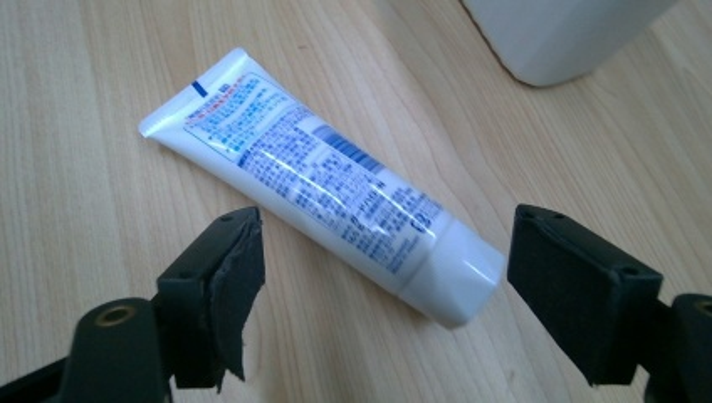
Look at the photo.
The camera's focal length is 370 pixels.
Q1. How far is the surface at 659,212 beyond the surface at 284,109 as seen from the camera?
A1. 4.2 centimeters

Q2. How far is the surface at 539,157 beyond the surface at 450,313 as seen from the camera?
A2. 6.0 centimeters

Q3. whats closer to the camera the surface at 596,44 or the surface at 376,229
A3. the surface at 376,229

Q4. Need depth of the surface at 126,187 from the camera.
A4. 15.7 centimeters

